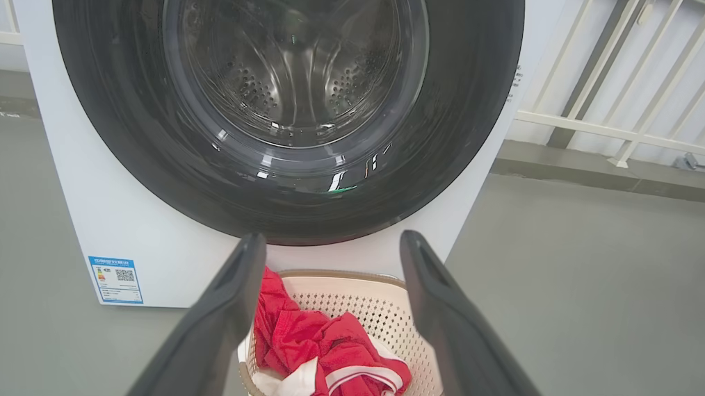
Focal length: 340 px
Q: what depth is the surface at (411,92) at
Measure in cm. Answer in a sentence.
A: In this image, the depth of the surface at (411,92) is roughly 44.1 centimetres.
Q: Now determine: the surface at (225,120) or the basket at pixel (415,368), which is farther from the camera? Answer in a sentence.
A: Between the surface at (225,120) and the basket at pixel (415,368), the one lying at greater depth is the basket at pixel (415,368).
Q: At what distance from the camera does the surface at (627,107) appear (cm)? Answer in a sentence.
A: The image puts the surface at (627,107) at a depth of 160.6 centimetres.
Q: Next: the surface at (291,62) or the surface at (541,326), which is closer to the camera? Answer in a sentence.
A: Between the surface at (291,62) and the surface at (541,326), the lens is nearest to the surface at (291,62).
Q: Say which is more distant from the camera: the surface at (526,274) or the surface at (700,268). Answer in a sentence.
A: Of the surface at (526,274) and the surface at (700,268), the one farther from the camera is the surface at (700,268).
